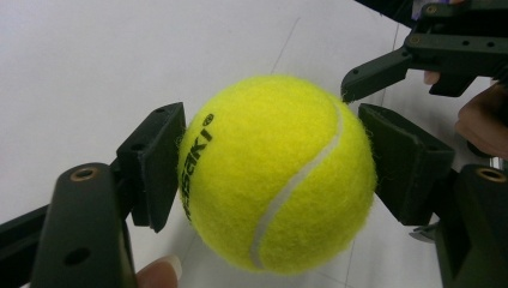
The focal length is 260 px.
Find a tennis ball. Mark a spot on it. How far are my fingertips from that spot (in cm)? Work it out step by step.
Where the fingertips would meet: at (265, 132), depth: about 10.8 cm
Tennis ball: at (277, 173), depth: about 6.9 cm
Forward = object depth - fingertip depth = 6.9 - 10.8 = -3.9 cm
Right of the fingertips: about 0.2 cm
Down from the fingertips: about 1.2 cm
Total distance = sqrt(forward^2 + right^2 + down^2) = sqrt((-3.9)^2 + 0.2^2 + 1.2^2) = 4.1 cm
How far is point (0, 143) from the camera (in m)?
0.14
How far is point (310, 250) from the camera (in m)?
0.07
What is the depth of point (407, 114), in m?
0.22
